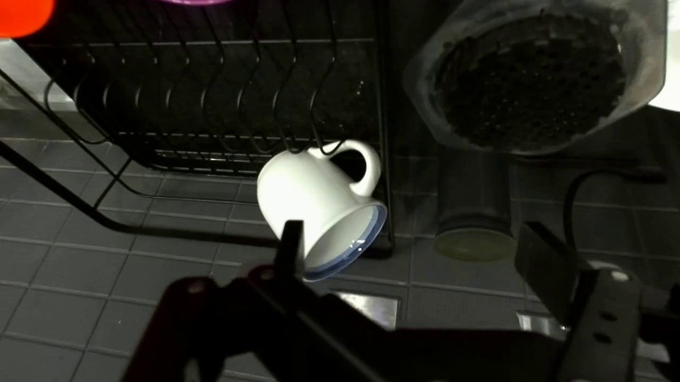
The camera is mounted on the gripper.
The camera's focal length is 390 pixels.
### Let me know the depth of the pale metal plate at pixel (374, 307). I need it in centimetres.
Estimated at 34.4 cm.

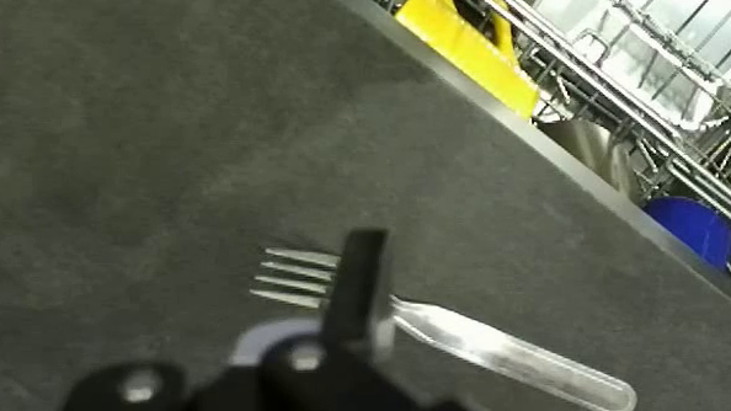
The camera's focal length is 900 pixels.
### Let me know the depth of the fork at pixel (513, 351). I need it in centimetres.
Estimated at 37.1 cm.

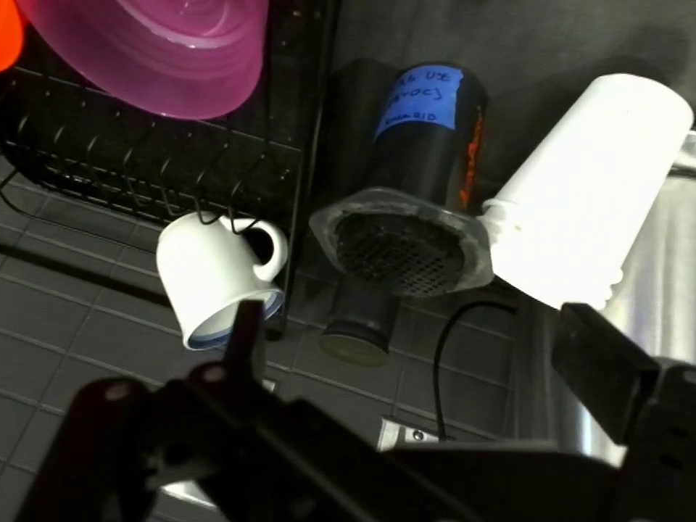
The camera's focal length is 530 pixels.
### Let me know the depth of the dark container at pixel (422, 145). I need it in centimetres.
Estimated at 29.3 cm.

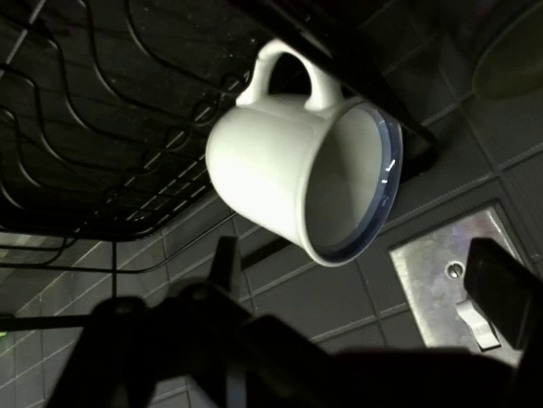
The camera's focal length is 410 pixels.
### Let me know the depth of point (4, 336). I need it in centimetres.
Estimated at 67.9 cm.

